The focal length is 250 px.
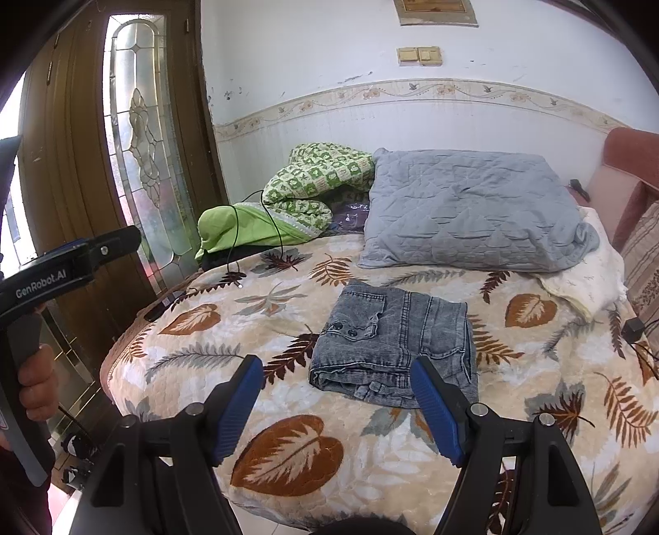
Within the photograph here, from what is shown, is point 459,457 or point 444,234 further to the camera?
point 444,234

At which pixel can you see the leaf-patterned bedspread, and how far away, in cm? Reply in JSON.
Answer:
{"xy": [288, 448], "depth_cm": 27.1}

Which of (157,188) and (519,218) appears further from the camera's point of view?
(157,188)

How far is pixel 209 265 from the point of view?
2.342ft

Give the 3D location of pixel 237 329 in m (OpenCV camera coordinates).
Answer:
(-0.196, 0.079, 0.480)

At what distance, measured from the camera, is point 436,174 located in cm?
60.9

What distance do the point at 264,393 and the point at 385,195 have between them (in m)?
0.580

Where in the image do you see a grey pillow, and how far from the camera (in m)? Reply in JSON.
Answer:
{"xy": [470, 214], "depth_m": 0.527}

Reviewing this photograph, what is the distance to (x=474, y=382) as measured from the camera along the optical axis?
0.276 metres

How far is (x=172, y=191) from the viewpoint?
92.6 centimetres

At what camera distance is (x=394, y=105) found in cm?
78.8

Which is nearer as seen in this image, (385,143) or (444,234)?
(444,234)

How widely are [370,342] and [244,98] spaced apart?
1326 millimetres

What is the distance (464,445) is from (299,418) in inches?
11.27

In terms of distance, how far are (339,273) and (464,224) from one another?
13.16 inches

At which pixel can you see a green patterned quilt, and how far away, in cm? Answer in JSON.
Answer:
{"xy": [313, 185], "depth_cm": 73.7}

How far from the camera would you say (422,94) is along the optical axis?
0.717m

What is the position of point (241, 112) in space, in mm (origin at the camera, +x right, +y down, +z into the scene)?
(-486, -928, 1014)

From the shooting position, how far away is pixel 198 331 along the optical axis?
1.577 ft

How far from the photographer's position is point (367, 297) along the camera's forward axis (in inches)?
17.77
